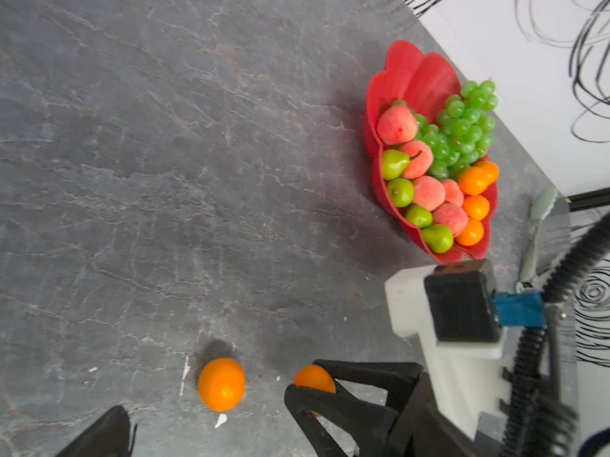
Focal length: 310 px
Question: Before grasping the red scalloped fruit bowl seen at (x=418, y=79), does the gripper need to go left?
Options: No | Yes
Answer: No

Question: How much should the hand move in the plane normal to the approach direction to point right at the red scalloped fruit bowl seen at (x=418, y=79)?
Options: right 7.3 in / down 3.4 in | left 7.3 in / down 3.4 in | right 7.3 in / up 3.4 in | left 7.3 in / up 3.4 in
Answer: right 7.3 in / up 3.4 in

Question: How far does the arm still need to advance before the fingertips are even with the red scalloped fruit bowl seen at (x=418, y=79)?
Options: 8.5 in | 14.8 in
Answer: 14.8 in

